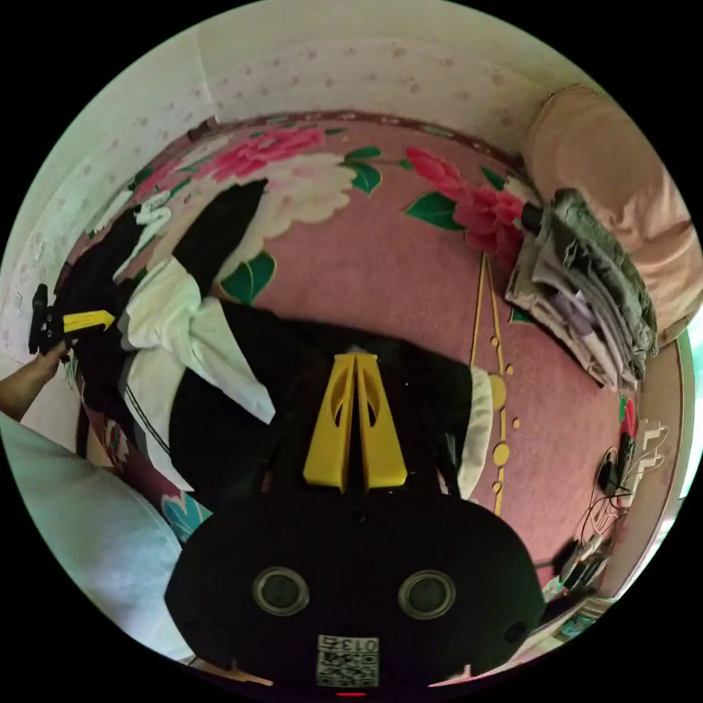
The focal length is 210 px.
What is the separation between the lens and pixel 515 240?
0.397 meters

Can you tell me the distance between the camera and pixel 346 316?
31.5 cm

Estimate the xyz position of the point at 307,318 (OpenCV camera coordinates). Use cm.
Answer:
(-7.3, -5.9, 31.1)

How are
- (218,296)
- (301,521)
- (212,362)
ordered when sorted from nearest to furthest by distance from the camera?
(301,521)
(212,362)
(218,296)

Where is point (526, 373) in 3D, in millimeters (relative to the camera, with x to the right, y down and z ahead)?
(310, 32, 291)

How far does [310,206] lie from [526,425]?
2.034 ft

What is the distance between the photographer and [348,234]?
369 millimetres

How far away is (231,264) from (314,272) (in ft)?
0.582

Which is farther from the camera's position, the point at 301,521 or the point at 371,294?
the point at 371,294

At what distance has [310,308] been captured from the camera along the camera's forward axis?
0.317 meters

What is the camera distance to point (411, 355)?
258 millimetres

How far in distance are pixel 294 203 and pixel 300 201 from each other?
0.017m

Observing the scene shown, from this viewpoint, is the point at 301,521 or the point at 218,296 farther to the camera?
the point at 218,296

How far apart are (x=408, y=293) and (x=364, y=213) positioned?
228 mm

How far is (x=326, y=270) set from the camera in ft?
1.117

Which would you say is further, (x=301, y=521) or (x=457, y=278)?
(x=457, y=278)

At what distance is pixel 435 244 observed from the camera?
1.216ft

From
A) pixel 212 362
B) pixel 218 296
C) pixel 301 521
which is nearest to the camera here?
pixel 301 521

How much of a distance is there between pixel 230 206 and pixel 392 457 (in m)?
0.601

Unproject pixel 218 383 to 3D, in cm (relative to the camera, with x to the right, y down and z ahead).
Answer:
(-16.7, 3.4, 22.1)

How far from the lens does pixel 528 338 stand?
0.312m

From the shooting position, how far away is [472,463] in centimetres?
19.6

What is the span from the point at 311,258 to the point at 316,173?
14.22 inches
